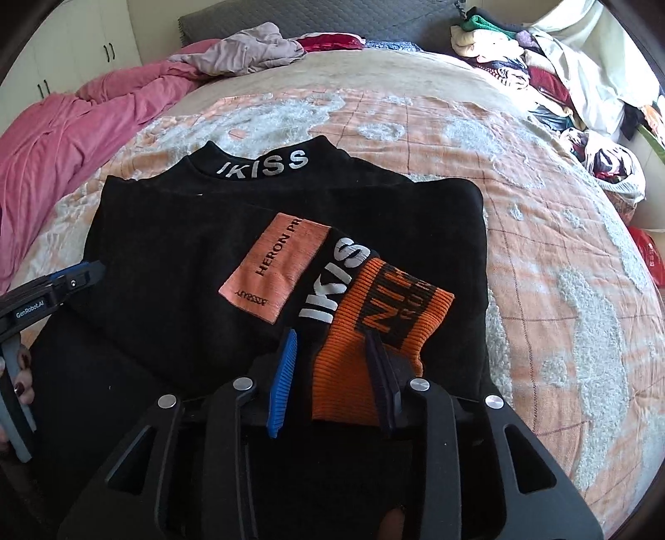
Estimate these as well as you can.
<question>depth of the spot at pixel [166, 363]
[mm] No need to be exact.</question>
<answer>116 mm</answer>
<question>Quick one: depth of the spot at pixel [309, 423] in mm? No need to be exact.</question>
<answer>103 mm</answer>
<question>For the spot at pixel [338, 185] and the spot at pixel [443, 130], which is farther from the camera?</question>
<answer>the spot at pixel [443, 130]</answer>
